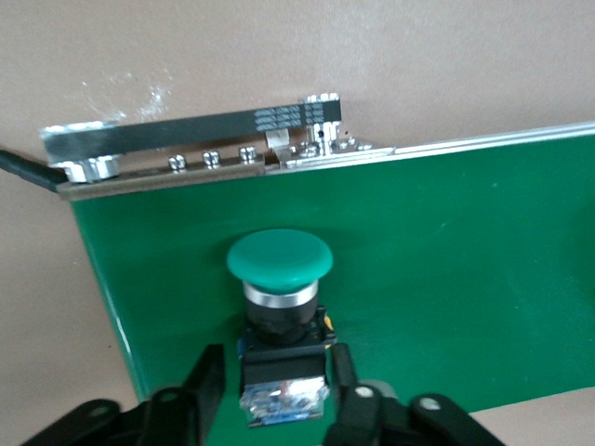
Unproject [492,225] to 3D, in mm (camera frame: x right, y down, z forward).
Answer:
(89, -1, 166)

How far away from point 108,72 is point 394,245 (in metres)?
0.168

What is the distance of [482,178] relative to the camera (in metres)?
0.158

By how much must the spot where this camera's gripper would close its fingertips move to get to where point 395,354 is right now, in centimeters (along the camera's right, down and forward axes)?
(5.8, 0.2, 1.5)

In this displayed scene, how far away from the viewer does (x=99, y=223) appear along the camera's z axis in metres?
0.142

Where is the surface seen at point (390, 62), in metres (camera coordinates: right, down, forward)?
(0.051, -0.093, 0.202)

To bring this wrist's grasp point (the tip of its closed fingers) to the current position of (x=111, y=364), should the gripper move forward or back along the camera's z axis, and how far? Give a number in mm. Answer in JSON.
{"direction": "forward", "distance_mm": 73}

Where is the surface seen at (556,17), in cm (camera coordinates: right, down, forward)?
(14.9, -12.2, 20.8)

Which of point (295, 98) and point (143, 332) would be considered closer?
point (143, 332)

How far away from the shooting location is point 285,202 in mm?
149

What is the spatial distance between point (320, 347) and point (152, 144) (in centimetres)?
10.3

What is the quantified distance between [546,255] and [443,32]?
13.2cm

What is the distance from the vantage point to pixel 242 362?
13.4 cm

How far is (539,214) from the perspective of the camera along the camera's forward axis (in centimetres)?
16.8

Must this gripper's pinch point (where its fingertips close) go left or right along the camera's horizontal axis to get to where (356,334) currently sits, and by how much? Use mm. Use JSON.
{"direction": "right", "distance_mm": 37}

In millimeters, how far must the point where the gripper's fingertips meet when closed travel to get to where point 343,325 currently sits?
35

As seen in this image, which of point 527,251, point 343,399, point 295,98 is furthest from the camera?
point 295,98

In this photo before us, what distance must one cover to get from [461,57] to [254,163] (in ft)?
0.482

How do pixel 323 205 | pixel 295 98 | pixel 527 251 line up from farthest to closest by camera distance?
pixel 295 98 → pixel 527 251 → pixel 323 205

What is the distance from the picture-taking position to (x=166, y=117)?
195 mm

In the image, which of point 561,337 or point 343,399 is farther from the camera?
point 561,337

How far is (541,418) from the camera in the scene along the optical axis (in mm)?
316

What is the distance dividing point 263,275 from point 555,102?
0.222m

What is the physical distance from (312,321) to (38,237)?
16.9 centimetres

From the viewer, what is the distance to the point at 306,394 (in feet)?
0.454

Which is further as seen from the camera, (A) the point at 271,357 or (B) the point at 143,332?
(B) the point at 143,332

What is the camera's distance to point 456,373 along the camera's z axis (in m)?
0.188
